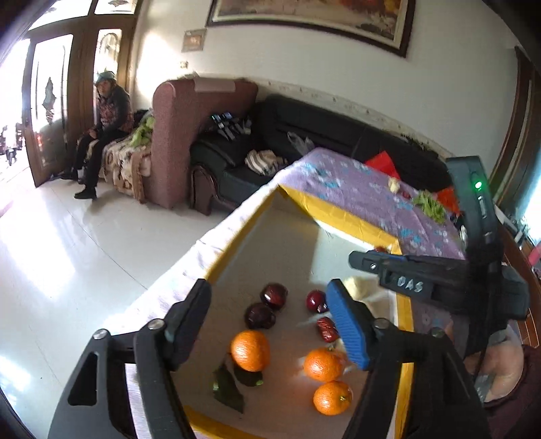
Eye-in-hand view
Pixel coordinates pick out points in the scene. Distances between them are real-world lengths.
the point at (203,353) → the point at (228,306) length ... 2.2 inches
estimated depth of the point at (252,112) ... 58.9 inches
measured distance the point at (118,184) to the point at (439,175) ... 100.7 inches
